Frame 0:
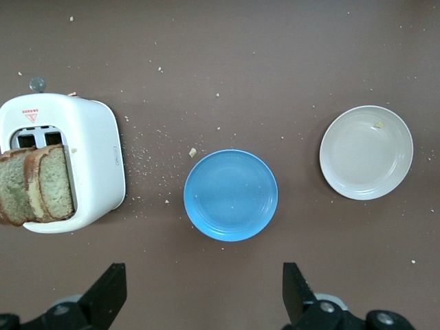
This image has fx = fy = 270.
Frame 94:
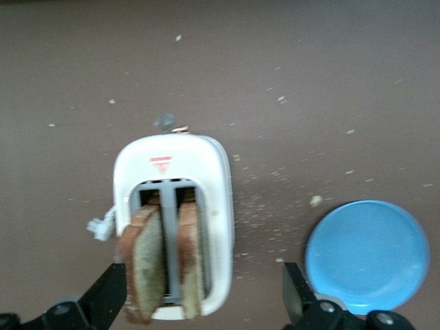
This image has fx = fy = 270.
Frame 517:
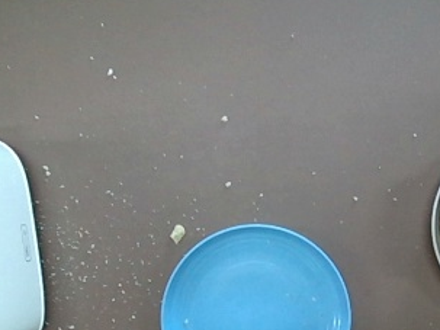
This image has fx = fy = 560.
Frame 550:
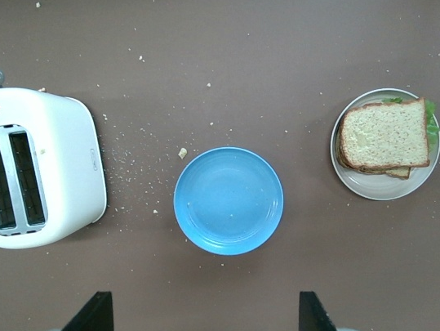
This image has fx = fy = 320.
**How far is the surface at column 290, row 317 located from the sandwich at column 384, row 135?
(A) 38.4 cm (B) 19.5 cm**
(A) 38.4 cm

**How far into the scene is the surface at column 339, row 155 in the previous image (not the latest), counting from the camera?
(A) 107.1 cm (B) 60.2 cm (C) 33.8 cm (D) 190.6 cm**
(B) 60.2 cm

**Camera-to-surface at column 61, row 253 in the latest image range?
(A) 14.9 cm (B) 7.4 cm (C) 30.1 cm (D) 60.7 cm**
(D) 60.7 cm

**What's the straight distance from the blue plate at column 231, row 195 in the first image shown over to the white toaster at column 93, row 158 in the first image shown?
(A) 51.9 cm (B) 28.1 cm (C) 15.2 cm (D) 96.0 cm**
(B) 28.1 cm

